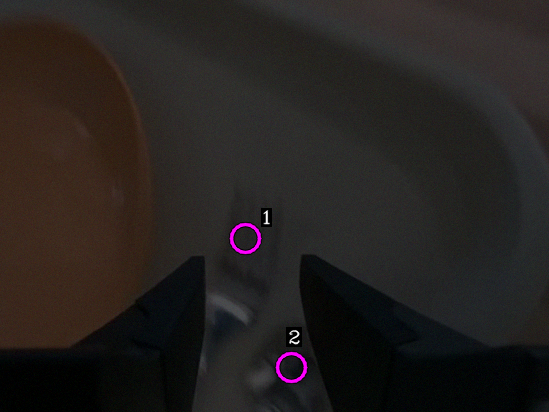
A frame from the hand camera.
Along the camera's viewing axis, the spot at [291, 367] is 15.8 cm out.
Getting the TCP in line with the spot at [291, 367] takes 1.9 cm to the right and 6.4 cm down.
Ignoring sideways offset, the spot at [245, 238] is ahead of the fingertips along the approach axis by 6.5 cm.
